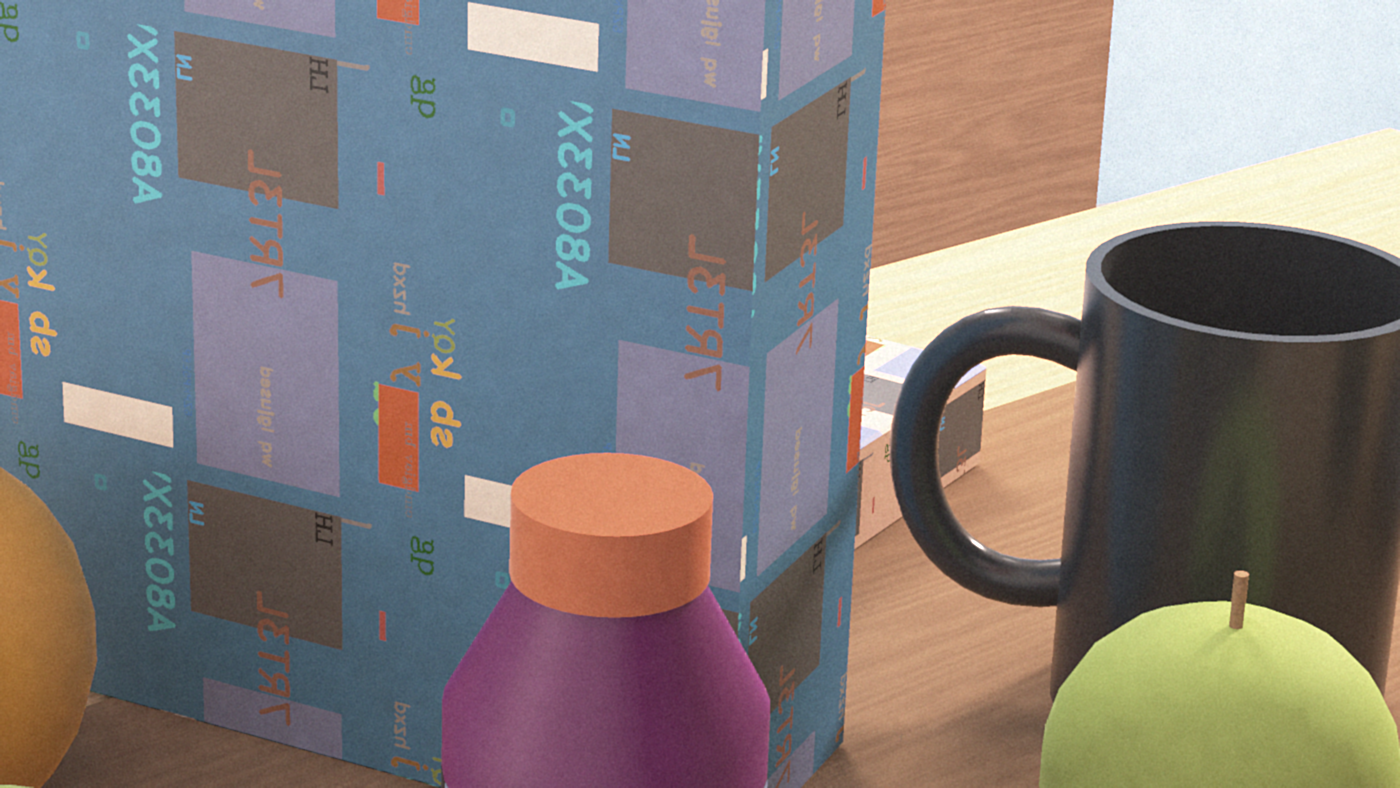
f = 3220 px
How far off is the mug @ [1195, 436] from whoever took this picture, in cm? Leave out the unit. Answer: 61.0
In this image, which is closer: the point at [447, 727] or the point at [430, 326]? Answer: point at [447, 727]
How far is the point at [521, 348] from me, looking through this camera, in cm? Leave out the unit. Answer: 57.8
If I drew a straight line from the mug @ [1195, 436] to the point at [430, 326], how long would it be, in cm? Leave out the unit. Answer: 14.6
Check which of the point at [1390, 344] and the point at [1073, 143] is farther from the camera. Answer: point at [1073, 143]
From this vantage point, how far off is the point at [353, 469], in cm? Leave out the unit. Answer: 60.3
